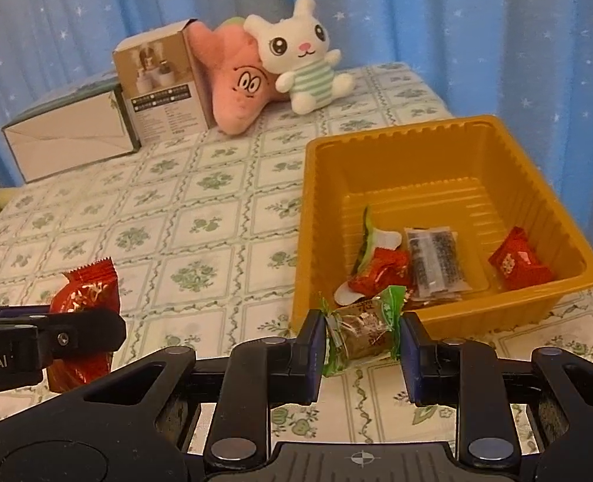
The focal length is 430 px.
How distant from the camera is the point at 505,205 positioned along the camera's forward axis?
1.315 feet

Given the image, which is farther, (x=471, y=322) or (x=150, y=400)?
(x=471, y=322)

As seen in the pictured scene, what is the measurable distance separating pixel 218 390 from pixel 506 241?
314mm

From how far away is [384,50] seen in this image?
847mm

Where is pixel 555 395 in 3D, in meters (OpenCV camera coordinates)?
(0.045, 0.029, 0.066)

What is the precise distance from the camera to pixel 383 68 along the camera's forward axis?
81.2cm

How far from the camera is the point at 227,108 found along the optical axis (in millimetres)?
678

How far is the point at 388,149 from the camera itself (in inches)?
18.57

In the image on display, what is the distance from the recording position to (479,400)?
0.227 ft

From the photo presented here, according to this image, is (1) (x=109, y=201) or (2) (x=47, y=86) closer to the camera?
(1) (x=109, y=201)

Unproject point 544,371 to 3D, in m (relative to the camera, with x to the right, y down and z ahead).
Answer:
(0.048, 0.027, 0.074)

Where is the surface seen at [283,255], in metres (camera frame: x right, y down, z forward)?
(-0.013, 0.015, 0.446)

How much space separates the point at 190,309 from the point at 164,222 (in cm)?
16.7

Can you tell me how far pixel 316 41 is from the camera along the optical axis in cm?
65.2

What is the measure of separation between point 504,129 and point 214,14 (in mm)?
732

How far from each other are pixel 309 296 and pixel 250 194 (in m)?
0.268

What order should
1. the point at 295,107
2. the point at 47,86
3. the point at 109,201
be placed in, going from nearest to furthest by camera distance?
the point at 109,201
the point at 295,107
the point at 47,86

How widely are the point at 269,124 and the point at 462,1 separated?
490mm

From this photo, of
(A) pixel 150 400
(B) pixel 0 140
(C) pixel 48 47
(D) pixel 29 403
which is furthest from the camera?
(B) pixel 0 140

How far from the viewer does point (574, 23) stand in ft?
2.279

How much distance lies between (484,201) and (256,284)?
25.2 centimetres

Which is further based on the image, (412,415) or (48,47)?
(48,47)

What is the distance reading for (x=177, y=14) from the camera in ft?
2.983
